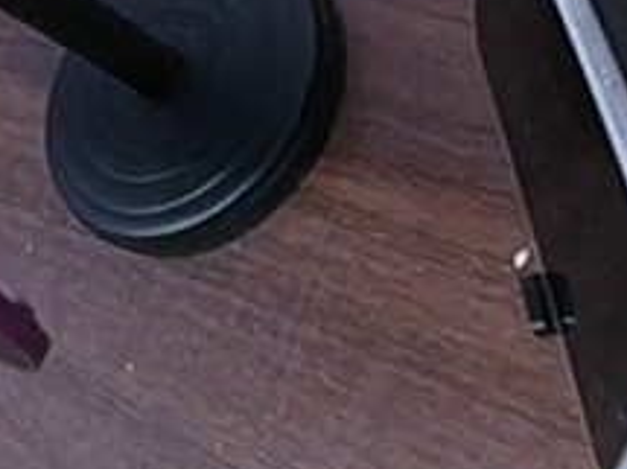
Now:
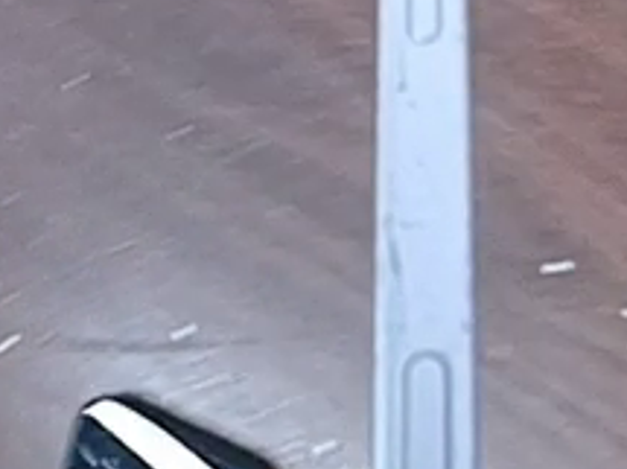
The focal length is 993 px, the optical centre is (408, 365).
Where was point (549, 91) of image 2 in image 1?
out of view
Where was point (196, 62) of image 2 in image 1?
out of view
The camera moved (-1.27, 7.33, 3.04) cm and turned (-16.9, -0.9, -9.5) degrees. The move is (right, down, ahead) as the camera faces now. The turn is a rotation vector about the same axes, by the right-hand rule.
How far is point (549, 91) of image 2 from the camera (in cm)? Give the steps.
Match in image 1: out of view, so can't triangulate
Estimated depth ≈ 23.4 cm
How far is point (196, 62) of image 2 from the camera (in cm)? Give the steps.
Match in image 1: out of view, so can't triangulate
Estimated depth ≈ 27.2 cm
